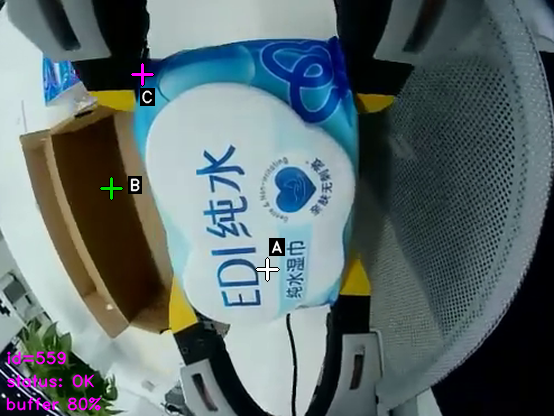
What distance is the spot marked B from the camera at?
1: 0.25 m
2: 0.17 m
1: 0.25 m
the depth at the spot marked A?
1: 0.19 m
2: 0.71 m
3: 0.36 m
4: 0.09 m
4: 0.09 m
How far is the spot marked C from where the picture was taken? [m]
0.07 m
